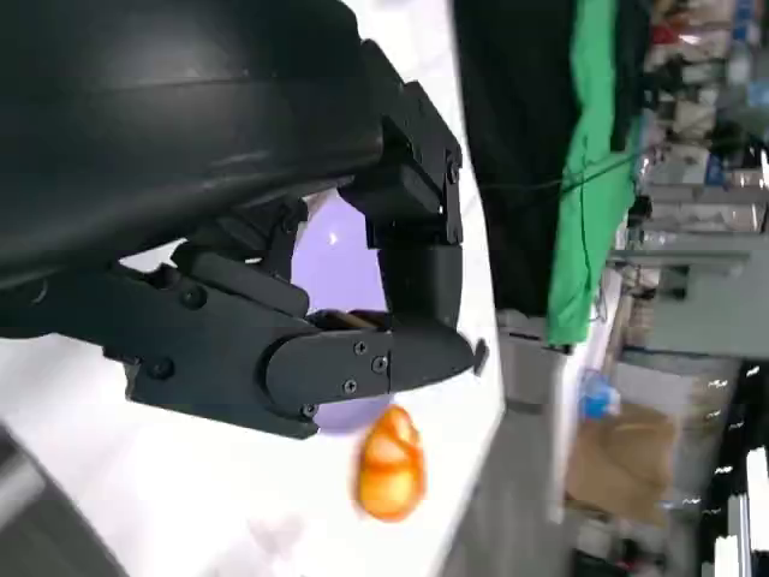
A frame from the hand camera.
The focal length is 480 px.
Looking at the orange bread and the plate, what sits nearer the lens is the plate.
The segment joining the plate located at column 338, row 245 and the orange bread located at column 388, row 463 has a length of 20.4 cm.
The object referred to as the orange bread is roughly 10.3 cm long.
